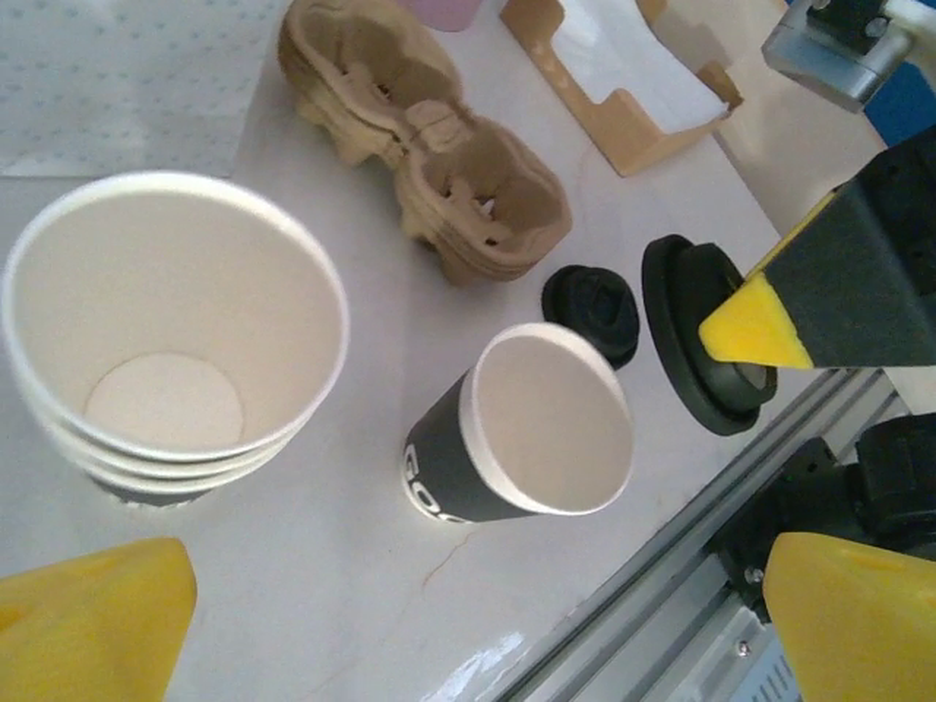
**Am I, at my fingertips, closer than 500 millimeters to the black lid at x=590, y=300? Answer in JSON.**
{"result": true}

